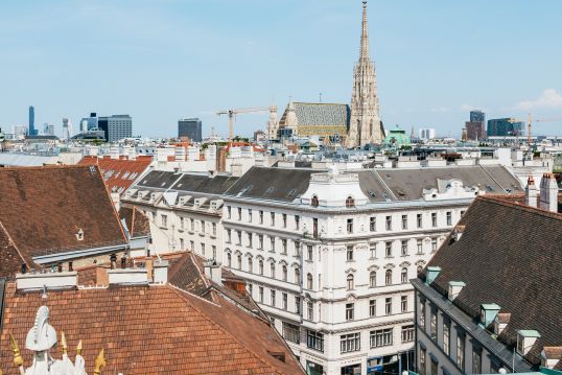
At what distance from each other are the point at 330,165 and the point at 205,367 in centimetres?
4595

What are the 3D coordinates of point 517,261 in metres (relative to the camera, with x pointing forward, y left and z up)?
(30.90, -10.98, -3.41)

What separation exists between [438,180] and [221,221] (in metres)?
23.8

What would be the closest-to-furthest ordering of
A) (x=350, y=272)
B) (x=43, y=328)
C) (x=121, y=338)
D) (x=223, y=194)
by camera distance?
(x=43, y=328) → (x=121, y=338) → (x=350, y=272) → (x=223, y=194)

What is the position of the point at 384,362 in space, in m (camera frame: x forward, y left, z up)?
(62.11, -9.61, -16.17)

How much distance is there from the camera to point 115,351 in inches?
865

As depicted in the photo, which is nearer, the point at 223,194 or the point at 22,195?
the point at 22,195

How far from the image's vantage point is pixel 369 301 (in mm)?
60859

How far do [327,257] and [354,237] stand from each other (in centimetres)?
315

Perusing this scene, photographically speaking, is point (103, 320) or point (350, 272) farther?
point (350, 272)

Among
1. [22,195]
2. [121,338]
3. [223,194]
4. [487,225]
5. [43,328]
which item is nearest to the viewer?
[43,328]

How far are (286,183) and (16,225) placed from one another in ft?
101

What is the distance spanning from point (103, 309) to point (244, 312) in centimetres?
998

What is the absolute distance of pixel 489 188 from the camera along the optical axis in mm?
72284

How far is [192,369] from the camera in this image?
70.6 ft

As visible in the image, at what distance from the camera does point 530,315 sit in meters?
26.6

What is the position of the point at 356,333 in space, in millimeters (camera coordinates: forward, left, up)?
(60292, -6821, -13131)

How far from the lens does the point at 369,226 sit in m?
61.4

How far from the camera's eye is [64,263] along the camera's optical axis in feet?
139

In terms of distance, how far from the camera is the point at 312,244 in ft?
196

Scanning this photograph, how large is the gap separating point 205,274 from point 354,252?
2406cm

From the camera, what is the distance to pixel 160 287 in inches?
948

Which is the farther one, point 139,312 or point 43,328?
point 139,312
